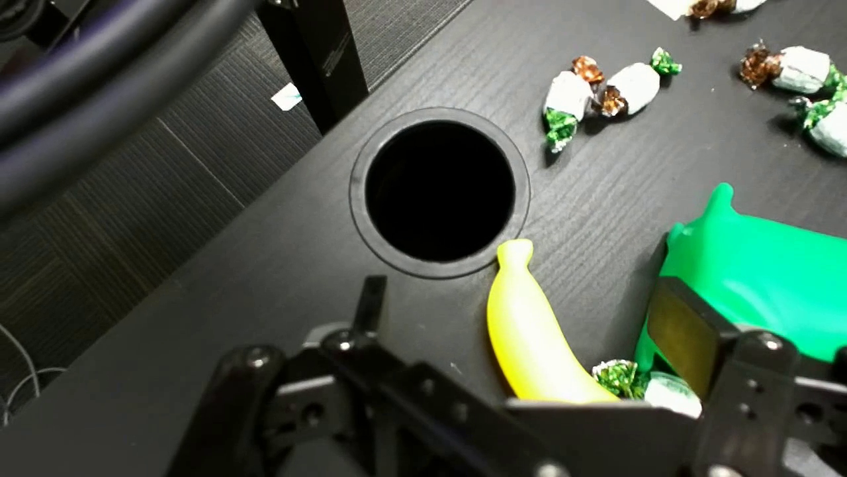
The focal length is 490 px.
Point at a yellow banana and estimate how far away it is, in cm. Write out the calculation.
Pixel: (529, 324)
Endpoints: (495, 358), (558, 323)
Span in pixels = √((558 - 495)² + (358 - 323)²) = 72 px
Physical span ≈ 3.2 cm
Distance from the camera = focal length · physical span / span in pixels = 490 · 3.2 / 72 = 21.8 cm
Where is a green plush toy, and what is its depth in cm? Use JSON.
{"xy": [768, 265], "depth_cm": 17.6}
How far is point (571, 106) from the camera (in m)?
0.240
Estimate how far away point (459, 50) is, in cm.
26.0
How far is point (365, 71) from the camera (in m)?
1.097
